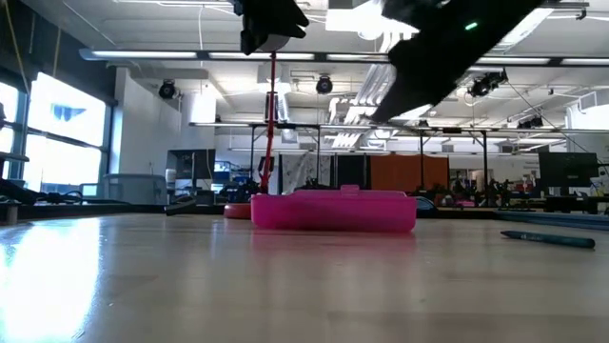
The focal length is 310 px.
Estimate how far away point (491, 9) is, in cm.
27.1
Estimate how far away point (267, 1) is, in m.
0.406
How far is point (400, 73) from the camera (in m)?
0.329
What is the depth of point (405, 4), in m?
0.287
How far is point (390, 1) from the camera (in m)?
0.292
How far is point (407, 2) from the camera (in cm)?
28.6
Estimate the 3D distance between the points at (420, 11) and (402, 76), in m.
0.063
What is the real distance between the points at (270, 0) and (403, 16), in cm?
18.5
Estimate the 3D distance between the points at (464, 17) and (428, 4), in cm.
3.5
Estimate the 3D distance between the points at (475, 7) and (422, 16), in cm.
4.4
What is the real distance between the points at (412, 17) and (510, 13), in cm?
8.3
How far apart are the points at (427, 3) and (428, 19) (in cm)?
1.5
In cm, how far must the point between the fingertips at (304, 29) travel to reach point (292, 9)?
3.0
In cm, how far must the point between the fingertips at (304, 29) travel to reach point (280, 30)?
3.5
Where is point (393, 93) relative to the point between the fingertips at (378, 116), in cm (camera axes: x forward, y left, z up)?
-3.2, -0.9, 2.0
